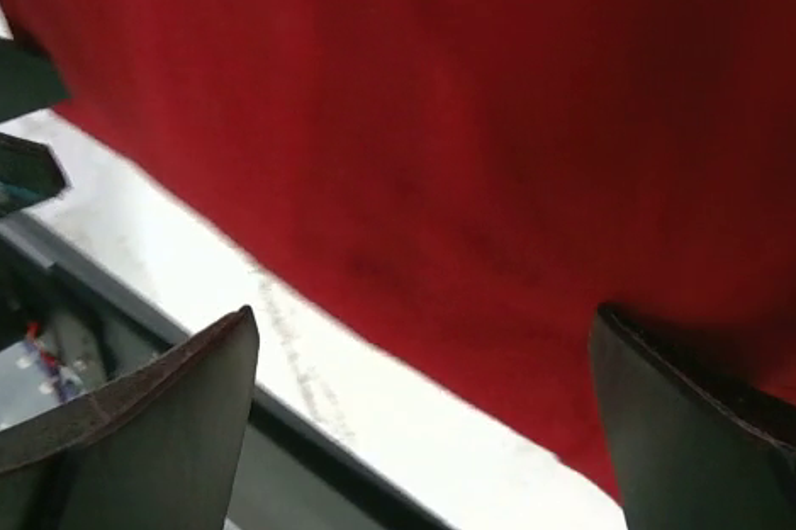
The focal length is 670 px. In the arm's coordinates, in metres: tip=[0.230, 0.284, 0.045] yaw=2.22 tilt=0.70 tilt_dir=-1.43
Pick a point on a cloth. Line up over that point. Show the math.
Cloth: at (493, 80)
Going straight down, the gripper lands at: (478, 280)
Gap right in the picture ~ 0.003 m
Gap up in the picture ~ 0.053 m
Picture right, in the arm's axes = (cos(yaw), sin(yaw)) = (cos(2.22), sin(2.22)) = (-0.605, 0.797)
Picture up, in the arm's axes = (-sin(yaw), cos(yaw)) = (-0.797, -0.605)
Move = gap right * picture right + gap up * picture up = 0.003 * (-0.605, 0.797) + 0.053 * (-0.797, -0.605) = (-0.044, -0.030) m
Target = tip + move = (0.230, 0.284) + (-0.044, -0.030) = (0.186, 0.254) m
Length of the move = sqrt((-0.044)**2 + (-0.030)**2) = 0.053 m
Lined up before the move (within 0.02 m)? 0.053 >= 0.02, so no
